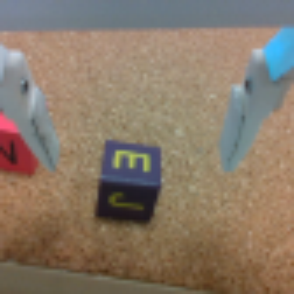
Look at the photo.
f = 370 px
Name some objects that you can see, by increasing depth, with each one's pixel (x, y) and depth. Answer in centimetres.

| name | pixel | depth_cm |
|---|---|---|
| dark purple letter cube | [131, 173] | 21.2 |
| red letter cube | [15, 155] | 23.1 |

